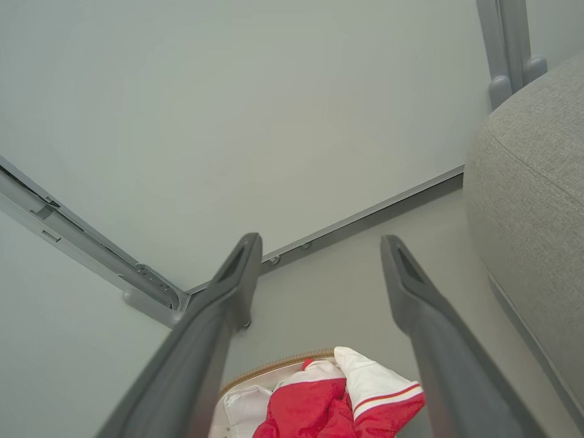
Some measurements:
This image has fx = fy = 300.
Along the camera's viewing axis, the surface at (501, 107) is 32.8 cm out.
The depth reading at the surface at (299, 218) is 74.5 cm.
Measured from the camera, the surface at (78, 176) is 67.6 cm away.
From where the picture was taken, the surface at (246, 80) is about 55.0 cm away.
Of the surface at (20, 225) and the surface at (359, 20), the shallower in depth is the surface at (359, 20).
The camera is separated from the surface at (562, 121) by 24.3 cm.
